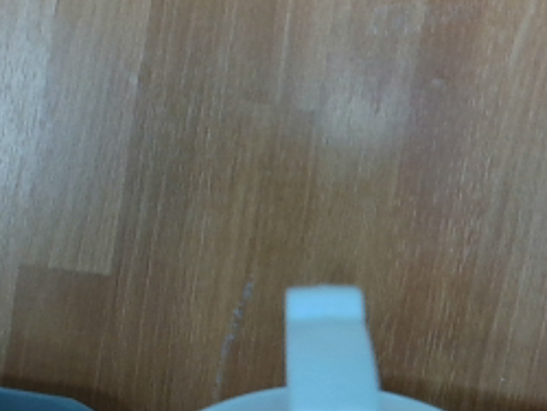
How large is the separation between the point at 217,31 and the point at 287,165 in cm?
4.5

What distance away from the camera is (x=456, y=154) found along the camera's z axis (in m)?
0.20

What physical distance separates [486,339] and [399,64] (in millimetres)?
88

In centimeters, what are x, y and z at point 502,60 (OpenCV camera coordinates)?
(6.8, -4.3, 20.0)

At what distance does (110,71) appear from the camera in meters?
0.20

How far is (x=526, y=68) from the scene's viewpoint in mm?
200

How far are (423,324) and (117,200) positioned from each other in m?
0.10

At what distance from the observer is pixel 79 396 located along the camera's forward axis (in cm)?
20.5

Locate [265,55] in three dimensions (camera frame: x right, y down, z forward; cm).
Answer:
(-0.2, -4.5, 19.9)

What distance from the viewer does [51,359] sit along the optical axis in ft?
0.67

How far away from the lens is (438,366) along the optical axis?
0.21m

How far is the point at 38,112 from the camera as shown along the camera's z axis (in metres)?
0.20

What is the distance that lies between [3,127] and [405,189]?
0.400 ft

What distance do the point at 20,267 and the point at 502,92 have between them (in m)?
0.15

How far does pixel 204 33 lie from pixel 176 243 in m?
0.06

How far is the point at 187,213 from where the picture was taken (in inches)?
7.96

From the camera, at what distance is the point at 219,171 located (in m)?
0.20

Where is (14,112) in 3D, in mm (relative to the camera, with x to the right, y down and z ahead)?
(-77, -28, 200)
